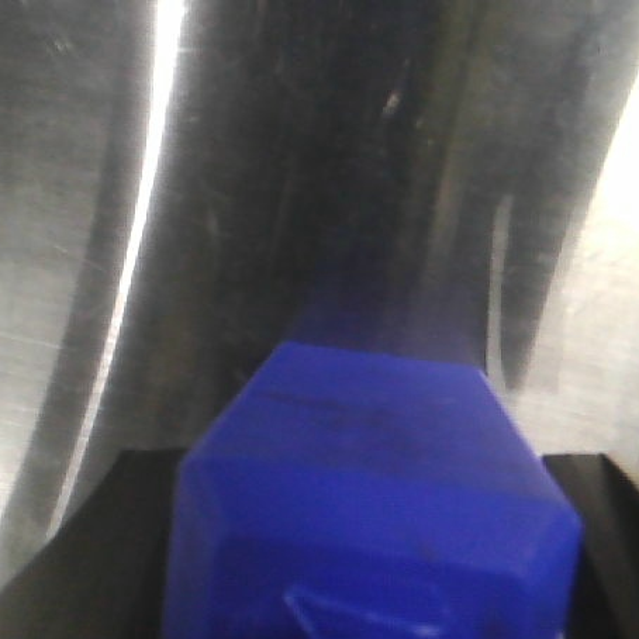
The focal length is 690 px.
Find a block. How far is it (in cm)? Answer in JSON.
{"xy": [375, 452], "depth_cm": 8.1}
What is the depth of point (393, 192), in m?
0.133
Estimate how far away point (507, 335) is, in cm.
13.6
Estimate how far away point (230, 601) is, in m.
0.066
